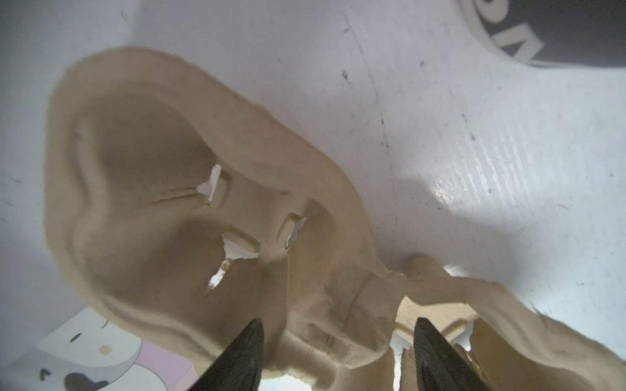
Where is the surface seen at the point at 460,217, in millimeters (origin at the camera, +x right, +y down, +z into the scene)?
(60, 6, 103)

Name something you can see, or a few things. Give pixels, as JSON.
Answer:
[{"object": "pulp carrier", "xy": [152, 169]}, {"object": "black coffee cup", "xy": [558, 27]}]

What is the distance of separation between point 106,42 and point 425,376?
0.17 meters

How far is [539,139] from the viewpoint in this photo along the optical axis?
85mm

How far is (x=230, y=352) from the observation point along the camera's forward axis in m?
0.07

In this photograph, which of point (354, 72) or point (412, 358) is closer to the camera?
point (354, 72)

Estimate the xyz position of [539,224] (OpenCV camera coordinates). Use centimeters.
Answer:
(9.4, 0.8, 9.9)

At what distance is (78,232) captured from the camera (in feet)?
0.22

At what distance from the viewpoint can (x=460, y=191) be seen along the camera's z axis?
0.10 meters

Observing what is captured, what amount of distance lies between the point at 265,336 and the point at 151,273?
0.171ft

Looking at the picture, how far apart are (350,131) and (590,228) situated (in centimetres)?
11.4

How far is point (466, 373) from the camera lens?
61 mm

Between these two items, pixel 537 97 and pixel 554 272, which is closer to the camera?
pixel 537 97

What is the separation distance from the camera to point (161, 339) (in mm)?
88

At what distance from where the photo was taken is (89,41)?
0.09 metres

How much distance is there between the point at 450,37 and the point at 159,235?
129mm

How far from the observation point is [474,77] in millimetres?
79

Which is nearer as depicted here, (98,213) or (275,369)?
(98,213)
